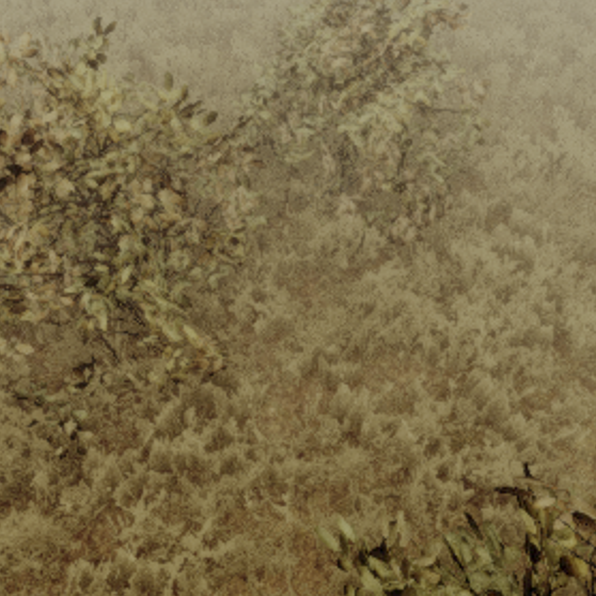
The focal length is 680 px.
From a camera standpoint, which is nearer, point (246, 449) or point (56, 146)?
point (56, 146)

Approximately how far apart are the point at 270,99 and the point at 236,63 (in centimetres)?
226

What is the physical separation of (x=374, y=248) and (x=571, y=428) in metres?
2.20

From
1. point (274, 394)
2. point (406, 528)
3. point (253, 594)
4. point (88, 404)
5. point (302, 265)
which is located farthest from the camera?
point (302, 265)

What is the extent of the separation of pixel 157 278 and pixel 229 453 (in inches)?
58.2

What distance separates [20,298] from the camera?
4714mm

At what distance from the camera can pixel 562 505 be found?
2.85m

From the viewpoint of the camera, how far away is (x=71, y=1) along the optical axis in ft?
28.1

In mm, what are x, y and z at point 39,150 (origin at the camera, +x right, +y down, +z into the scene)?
(-1510, -875, 3909)

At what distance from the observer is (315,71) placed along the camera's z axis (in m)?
6.26

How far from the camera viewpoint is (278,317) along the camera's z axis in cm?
612

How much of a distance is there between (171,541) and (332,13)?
4.39 m

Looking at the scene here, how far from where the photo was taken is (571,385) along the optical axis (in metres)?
5.77

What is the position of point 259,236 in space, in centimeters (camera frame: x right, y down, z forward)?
(-38, -65, 676)

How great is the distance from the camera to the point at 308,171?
734 cm

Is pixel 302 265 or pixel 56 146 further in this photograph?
pixel 302 265

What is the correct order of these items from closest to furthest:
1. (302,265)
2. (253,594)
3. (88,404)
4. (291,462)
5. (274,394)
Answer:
(253,594), (291,462), (88,404), (274,394), (302,265)

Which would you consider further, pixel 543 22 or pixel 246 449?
pixel 543 22

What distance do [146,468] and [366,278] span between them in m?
2.42

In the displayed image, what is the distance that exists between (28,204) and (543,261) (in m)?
4.63

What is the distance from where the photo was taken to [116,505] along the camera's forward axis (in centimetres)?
486

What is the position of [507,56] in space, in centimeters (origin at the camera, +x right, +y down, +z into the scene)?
(286, -331, 895)

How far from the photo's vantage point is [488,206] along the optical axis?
23.3 ft
